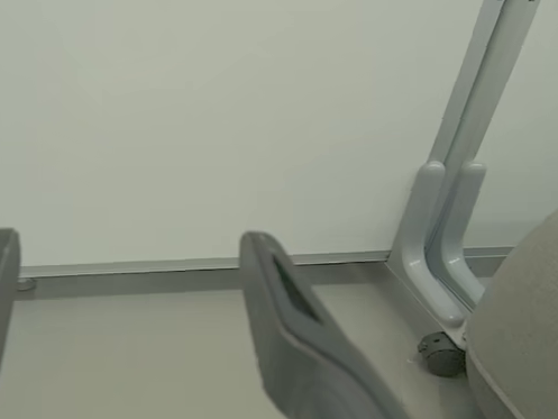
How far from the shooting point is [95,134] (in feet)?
2.104

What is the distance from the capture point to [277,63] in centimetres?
68.6

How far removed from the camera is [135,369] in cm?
68.8

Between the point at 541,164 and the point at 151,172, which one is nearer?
the point at 151,172

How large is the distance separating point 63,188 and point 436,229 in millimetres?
549

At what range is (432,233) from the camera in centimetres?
91.0

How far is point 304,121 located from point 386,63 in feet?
0.384

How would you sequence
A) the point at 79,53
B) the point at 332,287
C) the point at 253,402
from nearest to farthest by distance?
1. the point at 79,53
2. the point at 253,402
3. the point at 332,287

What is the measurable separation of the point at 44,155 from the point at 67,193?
62mm

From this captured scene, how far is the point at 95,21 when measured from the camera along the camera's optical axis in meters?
0.575

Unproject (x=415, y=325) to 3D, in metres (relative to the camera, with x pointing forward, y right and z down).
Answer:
(0.871, 0.188, 0.166)

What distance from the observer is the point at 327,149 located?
2.556ft

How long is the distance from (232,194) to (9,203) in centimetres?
29.7

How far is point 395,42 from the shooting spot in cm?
73.2

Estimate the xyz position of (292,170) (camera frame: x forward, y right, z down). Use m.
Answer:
(0.775, 0.016, -0.052)

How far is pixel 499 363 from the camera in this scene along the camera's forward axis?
2.164 ft

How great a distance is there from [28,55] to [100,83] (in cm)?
8.7

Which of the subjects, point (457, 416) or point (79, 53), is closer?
point (79, 53)

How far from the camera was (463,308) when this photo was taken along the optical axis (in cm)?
85.8

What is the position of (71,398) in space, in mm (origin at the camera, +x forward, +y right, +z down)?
(628, -243, 231)

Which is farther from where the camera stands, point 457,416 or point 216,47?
point 457,416

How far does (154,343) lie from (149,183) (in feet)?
0.712

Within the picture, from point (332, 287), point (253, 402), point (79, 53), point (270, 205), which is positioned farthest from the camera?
point (332, 287)
